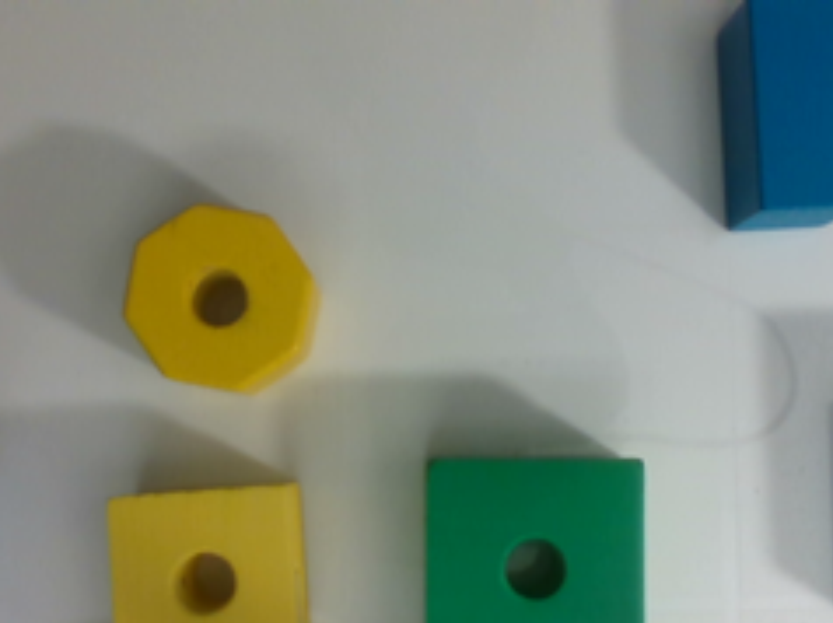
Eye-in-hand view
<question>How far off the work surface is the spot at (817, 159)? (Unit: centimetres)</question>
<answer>About 2.7 centimeters.</answer>
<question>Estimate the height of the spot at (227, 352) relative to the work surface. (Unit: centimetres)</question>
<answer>About 3.1 centimeters.</answer>
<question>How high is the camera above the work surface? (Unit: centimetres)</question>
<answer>About 32.3 centimeters.</answer>
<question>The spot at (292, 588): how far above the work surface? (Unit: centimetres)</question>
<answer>About 3.0 centimeters.</answer>
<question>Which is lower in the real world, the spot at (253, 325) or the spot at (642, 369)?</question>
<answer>The spot at (642, 369).</answer>
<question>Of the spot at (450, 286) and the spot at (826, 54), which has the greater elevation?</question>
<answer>The spot at (826, 54).</answer>
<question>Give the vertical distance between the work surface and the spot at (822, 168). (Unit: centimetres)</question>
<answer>About 2.7 centimeters.</answer>
